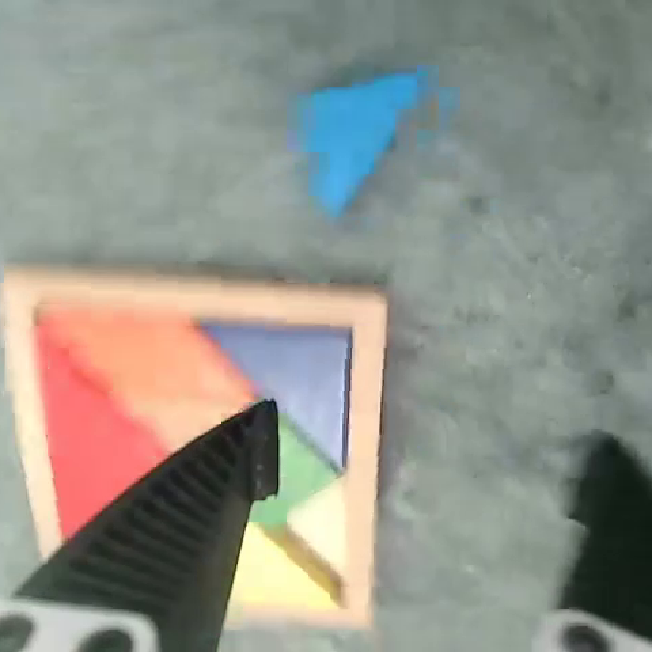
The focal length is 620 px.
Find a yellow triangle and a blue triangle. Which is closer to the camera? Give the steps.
Yellow triangle: at (315, 519), depth ≈ 22.1 cm
Blue triangle: at (349, 122), depth ≈ 17.8 cm
Comparison: 17.8 < 22.1
Closer: blue triangle
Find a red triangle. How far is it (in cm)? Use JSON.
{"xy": [101, 451], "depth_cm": 22.5}
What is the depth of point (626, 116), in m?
0.17
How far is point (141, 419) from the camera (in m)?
0.22
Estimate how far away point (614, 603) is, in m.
0.08
